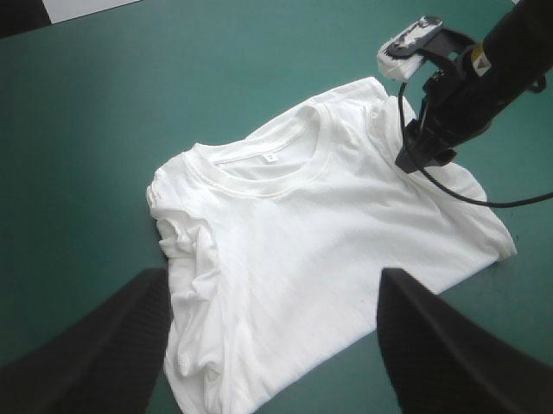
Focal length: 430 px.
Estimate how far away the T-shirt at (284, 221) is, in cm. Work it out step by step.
Real size ≈ 26.9 cm
Endpoints: (236, 141), (356, 340)
Size in the image = √((356 - 236)² + (340 - 141)²) = 232 px
Distance from the camera = focal length · real size / size in the image = 430 · 26.9 / 232 = 49.9 cm
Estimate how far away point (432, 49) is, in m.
0.403
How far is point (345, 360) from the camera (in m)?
0.434
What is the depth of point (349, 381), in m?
0.425
